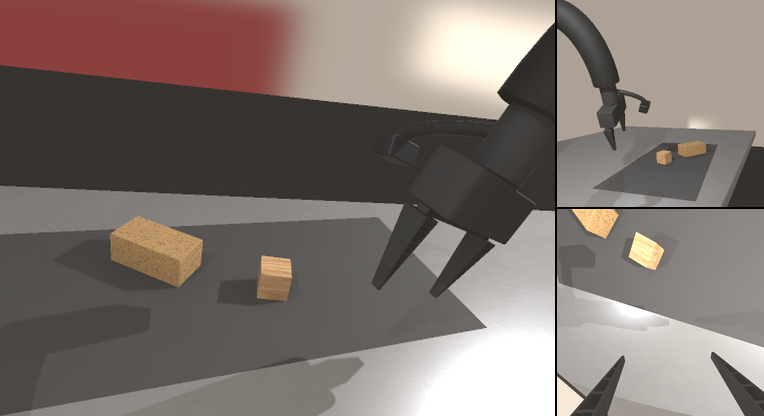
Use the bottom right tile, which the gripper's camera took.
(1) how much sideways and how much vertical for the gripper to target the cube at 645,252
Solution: The alignment correction needed for the cube at 645,252 in the gripper's own frame is 2.9 centimeters to the left and 12.8 centimeters up.
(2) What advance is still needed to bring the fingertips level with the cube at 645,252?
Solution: The axial distance from the jaws to the cube at 645,252 is 7.4 centimeters.
